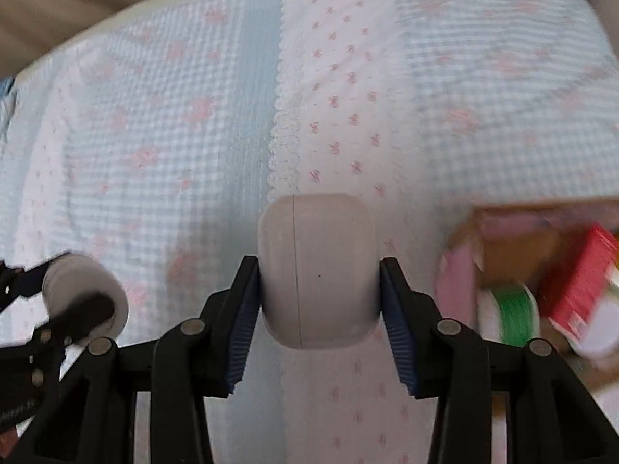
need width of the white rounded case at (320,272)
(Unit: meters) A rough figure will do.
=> My estimate is 0.04 m.
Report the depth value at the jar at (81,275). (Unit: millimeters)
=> Looks like 133 mm.
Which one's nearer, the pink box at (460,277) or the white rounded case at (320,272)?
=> The white rounded case is closest.
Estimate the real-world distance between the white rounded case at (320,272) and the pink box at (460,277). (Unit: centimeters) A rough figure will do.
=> It comes to 18 cm.
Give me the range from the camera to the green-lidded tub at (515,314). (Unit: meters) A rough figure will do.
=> 0.21 m from the camera.
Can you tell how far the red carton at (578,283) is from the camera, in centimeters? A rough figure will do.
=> I'd estimate 19 cm.
